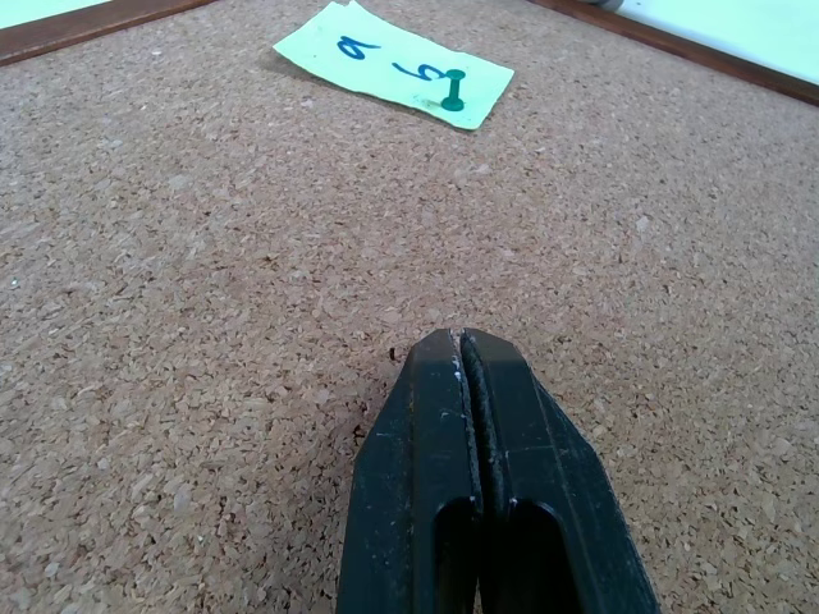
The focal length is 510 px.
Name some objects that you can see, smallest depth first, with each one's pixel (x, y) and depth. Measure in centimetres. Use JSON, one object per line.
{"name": "cork board", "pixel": [220, 261], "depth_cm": 11.9}
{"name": "green push pin", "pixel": [452, 102], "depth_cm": 17.7}
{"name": "green paper note", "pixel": [349, 47], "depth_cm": 19.0}

